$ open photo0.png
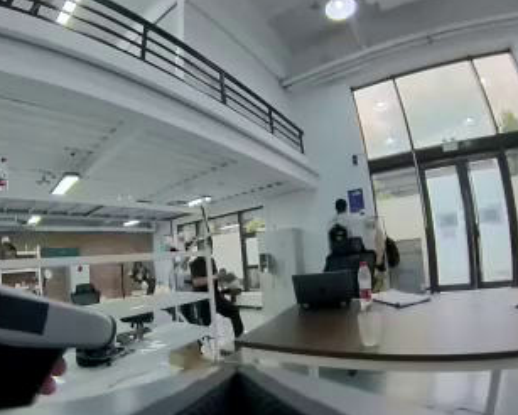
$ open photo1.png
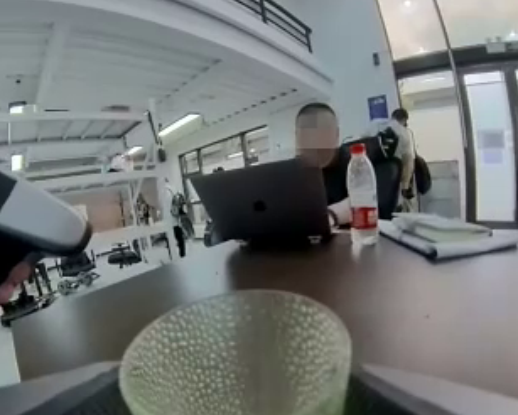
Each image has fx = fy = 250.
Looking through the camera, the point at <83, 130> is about 5.7 ft away.
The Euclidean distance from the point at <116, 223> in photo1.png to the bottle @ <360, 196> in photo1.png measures 21.1 ft.
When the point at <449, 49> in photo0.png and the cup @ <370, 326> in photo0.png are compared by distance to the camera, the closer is the cup @ <370, 326> in photo0.png.
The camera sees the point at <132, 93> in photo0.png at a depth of 6.6 ft.
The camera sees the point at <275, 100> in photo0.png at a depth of 16.7 ft.
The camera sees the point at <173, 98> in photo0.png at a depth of 7.9 ft.
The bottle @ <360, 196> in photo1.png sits 1.8 ft from the camera.
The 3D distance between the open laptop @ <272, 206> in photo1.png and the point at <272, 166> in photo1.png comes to 0.3 ft.
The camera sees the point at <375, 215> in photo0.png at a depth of 15.1 ft.
